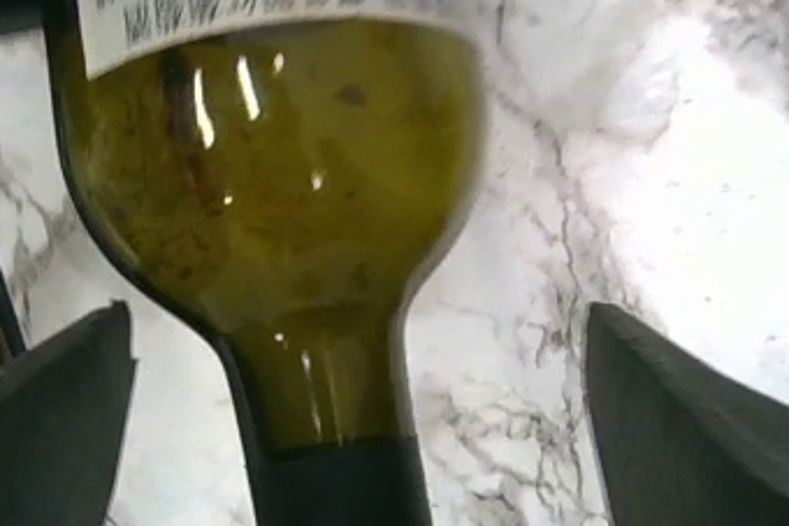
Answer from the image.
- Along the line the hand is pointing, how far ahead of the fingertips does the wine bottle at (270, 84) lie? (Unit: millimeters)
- 13 millimeters
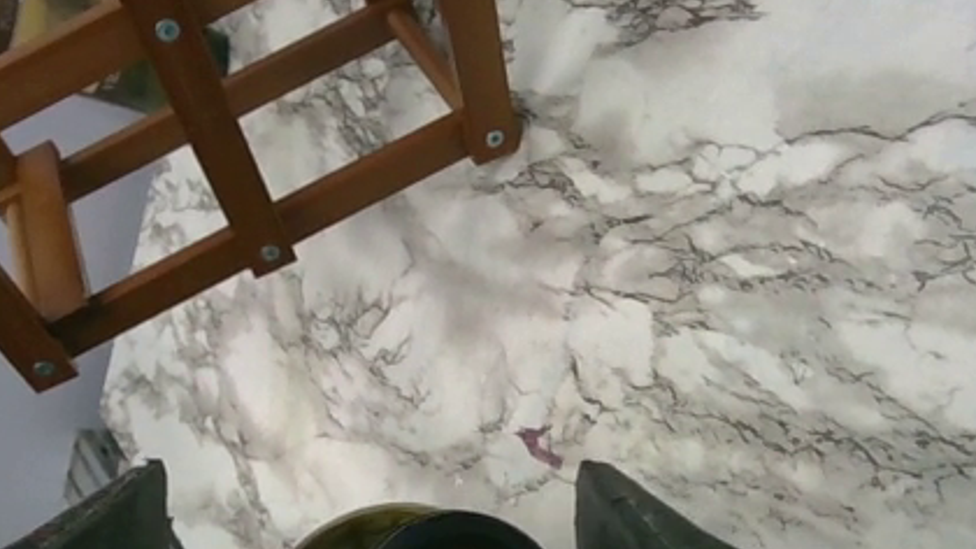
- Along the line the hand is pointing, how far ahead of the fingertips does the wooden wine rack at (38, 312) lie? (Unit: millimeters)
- 169 millimeters
